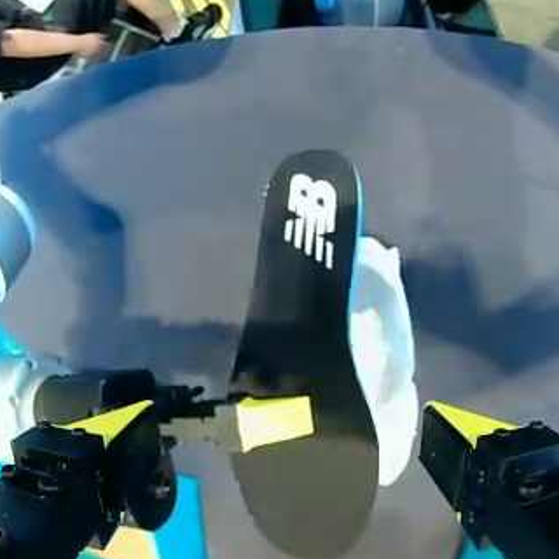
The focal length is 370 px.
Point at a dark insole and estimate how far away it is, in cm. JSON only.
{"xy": [308, 488], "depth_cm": 18.7}
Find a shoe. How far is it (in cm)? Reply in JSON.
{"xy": [200, 23], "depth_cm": 120.0}
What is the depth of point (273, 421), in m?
0.186
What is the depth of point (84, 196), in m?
0.499
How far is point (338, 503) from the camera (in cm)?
18.2
